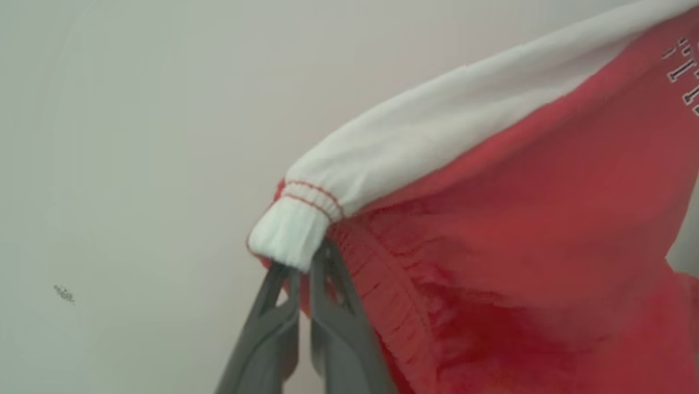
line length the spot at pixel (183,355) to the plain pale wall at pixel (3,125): 125mm
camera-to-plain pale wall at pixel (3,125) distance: 149mm
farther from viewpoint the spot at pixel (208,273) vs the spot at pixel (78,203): the spot at pixel (208,273)
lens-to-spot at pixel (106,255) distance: 171mm
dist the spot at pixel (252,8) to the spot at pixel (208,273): 127mm
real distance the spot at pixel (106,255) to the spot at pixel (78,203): 25mm
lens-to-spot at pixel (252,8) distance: 203mm
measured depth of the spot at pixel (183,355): 192mm
